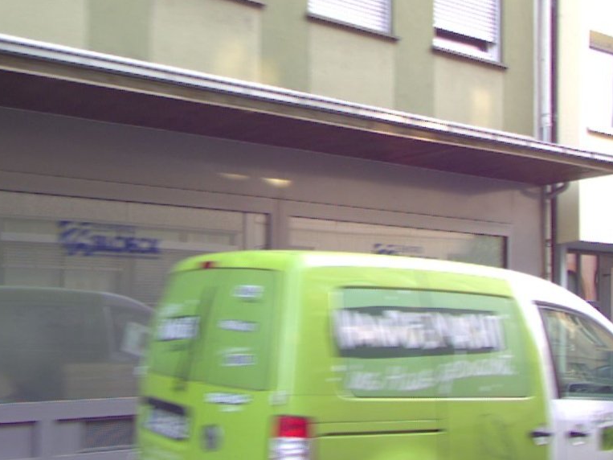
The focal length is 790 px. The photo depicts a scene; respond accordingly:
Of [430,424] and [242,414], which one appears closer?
[242,414]

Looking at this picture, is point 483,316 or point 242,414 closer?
point 242,414

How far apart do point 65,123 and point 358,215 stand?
348cm

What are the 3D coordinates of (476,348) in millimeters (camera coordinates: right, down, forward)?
(886, 608, 4361)

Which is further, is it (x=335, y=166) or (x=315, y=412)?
(x=335, y=166)

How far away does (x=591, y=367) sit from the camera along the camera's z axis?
526cm

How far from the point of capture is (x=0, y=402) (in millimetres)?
6112

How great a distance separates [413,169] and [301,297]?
5873mm

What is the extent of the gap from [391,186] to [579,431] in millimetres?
4741

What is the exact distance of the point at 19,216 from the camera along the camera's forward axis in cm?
650

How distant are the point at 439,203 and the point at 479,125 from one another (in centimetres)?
126

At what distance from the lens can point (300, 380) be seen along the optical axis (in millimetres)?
3622

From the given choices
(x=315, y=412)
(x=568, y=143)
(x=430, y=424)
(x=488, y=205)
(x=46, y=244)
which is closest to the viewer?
(x=315, y=412)

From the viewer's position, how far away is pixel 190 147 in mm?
7526

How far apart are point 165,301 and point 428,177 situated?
5.80 meters

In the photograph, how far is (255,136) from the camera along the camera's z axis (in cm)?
799

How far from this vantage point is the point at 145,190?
7161 millimetres

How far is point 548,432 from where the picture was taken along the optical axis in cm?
462

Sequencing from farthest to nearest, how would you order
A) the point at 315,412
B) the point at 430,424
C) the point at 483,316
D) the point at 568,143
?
1. the point at 568,143
2. the point at 483,316
3. the point at 430,424
4. the point at 315,412

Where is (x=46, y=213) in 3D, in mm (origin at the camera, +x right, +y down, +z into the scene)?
(-2230, -151, 6607)

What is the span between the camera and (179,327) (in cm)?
409

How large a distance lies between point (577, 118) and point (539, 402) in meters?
7.16

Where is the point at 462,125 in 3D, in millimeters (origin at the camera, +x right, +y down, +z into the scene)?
(1823, -1192, 10120)
